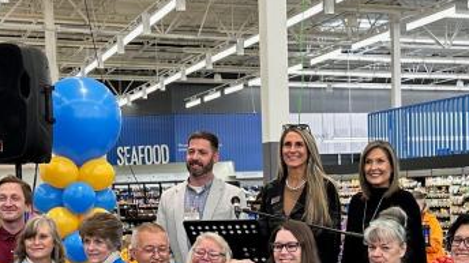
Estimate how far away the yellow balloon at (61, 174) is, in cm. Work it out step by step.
Opposite edges: (39, 171), (78, 171)
Actual size ≈ 24.5 cm
Size in pixels = 78 - 39 = 39 px
Focal length ≈ 830 px
Depth = focal length × actual size / size in pixels = 830 × 24.5 / 39 = 521.4 cm
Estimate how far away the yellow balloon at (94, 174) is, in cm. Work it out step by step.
Opposite edges: (78, 174), (115, 174)
Actual size ≈ 23.8 cm
Size in pixels = 115 - 78 = 37 px
Depth = focal length × actual size / size in pixels = 830 × 23.8 / 37 = 533.9 cm
